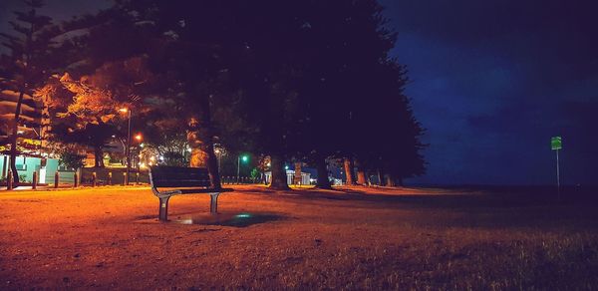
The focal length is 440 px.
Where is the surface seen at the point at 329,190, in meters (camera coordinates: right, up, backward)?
(1.84, -2.74, -26.91)

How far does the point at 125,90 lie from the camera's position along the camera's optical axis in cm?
1819

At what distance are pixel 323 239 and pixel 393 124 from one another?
26767 millimetres

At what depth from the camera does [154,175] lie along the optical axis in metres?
9.50

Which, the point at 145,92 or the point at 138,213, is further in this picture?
the point at 145,92

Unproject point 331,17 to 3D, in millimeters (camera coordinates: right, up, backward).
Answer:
(1972, 7797, -27062)

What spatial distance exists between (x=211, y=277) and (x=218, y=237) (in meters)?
2.56

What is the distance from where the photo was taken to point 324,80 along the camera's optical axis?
27.1m

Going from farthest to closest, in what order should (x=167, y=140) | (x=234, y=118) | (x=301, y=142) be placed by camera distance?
(x=167, y=140) > (x=301, y=142) > (x=234, y=118)

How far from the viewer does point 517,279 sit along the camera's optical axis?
448cm

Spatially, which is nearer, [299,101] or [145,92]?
[145,92]

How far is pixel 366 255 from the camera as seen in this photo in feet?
18.4

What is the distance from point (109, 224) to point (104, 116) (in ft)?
44.7

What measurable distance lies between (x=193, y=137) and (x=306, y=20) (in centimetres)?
978

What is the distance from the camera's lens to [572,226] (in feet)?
29.9

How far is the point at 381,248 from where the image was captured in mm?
6066

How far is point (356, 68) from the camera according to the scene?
94.4 ft

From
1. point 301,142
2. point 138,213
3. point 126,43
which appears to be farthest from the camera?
point 301,142

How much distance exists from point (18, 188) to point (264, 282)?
24.8 m

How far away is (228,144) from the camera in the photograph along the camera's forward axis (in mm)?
24906

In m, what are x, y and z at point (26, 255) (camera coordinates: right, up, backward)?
(-3.47, -1.40, -5.66)

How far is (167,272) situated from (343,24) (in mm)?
25704

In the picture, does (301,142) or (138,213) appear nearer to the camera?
(138,213)
